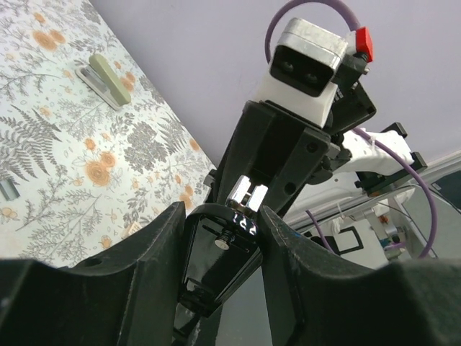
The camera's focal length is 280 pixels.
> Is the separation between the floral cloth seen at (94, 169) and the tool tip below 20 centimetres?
Nope.
